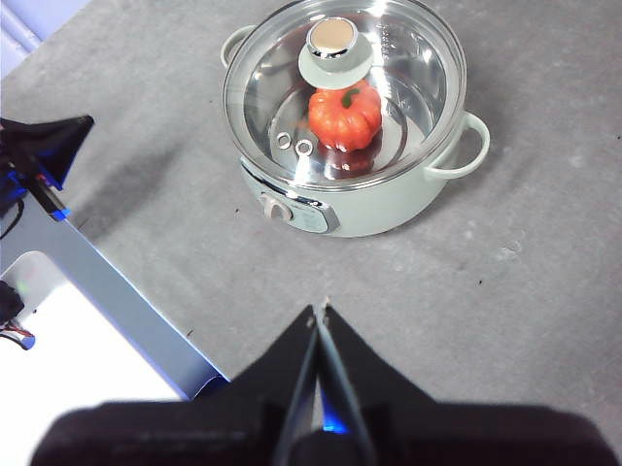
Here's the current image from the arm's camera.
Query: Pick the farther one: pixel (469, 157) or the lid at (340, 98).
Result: pixel (469, 157)
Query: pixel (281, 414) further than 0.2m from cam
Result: no
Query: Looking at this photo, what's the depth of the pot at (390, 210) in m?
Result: 0.439m
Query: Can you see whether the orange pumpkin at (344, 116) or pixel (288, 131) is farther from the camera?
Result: pixel (288, 131)
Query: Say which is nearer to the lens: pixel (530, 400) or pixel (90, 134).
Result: pixel (530, 400)
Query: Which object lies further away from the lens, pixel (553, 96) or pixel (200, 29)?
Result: pixel (200, 29)
